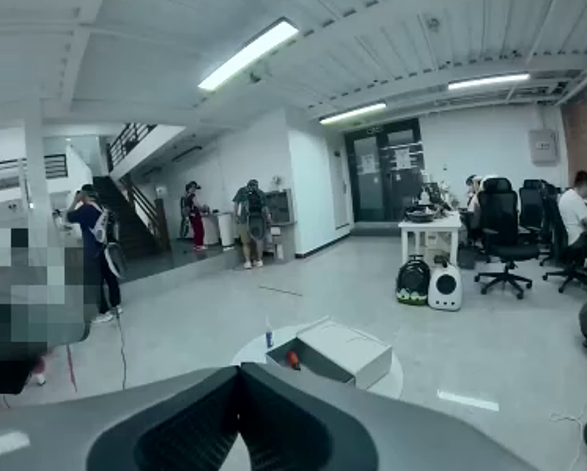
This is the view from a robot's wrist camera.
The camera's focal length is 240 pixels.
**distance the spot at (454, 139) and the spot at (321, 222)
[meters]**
3.09

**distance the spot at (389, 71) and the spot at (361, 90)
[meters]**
0.68

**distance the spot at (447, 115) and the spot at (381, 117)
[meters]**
1.31

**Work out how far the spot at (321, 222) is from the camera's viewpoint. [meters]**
4.73

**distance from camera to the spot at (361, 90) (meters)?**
3.78

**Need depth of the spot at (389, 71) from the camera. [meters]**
3.15

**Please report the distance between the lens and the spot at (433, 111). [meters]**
4.09

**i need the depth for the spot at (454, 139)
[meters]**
4.23

